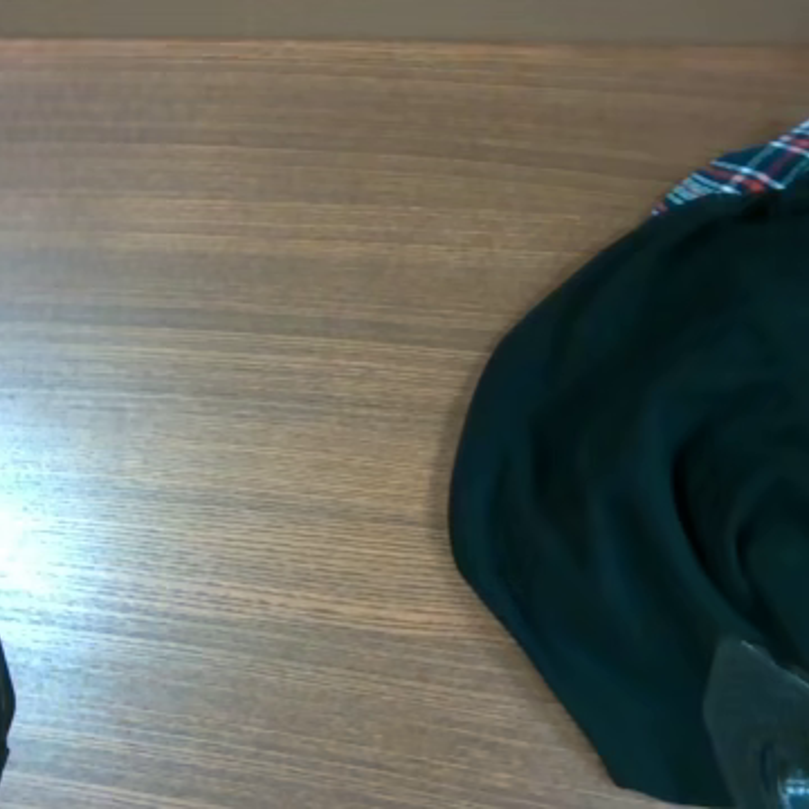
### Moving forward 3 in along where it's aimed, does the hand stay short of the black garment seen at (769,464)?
yes

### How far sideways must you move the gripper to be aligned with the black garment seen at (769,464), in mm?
Close to 145 mm right.

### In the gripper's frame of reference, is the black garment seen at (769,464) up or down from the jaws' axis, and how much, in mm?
It's 61 mm down.

